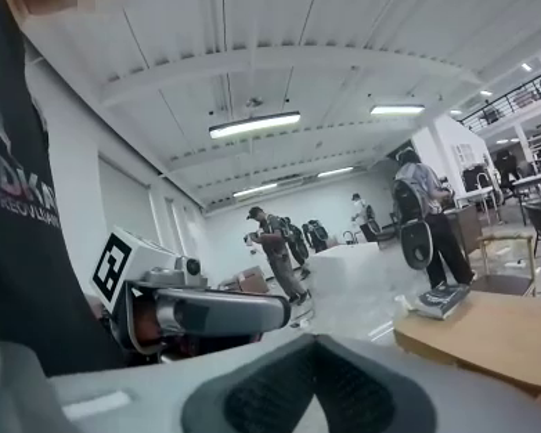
Q1. Compare the depth of the spot at (350, 259) and the spot at (258, 259). Which is farther? Return JSON.
A1. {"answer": "spot at (258, 259)"}

Q2. Compare the depth of the spot at (375, 310) and the spot at (368, 292). Which is farther? Return JSON.
A2. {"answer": "spot at (368, 292)"}

Q3. Compare the depth of the spot at (291, 116) and the spot at (317, 324). Which is farther? Return JSON.
A3. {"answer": "spot at (291, 116)"}

Q4. Depth to the spot at (500, 234), please. Answer in cm. Return JSON.
A4. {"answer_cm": 81}

